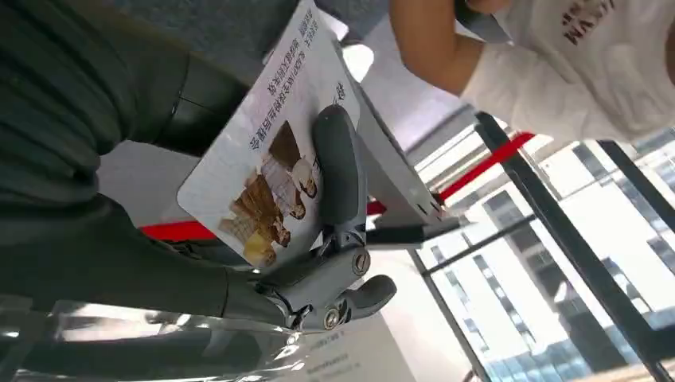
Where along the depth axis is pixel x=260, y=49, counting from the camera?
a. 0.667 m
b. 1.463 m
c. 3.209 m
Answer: b
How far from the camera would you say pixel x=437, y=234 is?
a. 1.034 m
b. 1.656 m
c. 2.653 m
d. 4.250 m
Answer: a
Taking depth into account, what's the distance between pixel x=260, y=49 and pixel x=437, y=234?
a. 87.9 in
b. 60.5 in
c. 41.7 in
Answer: c
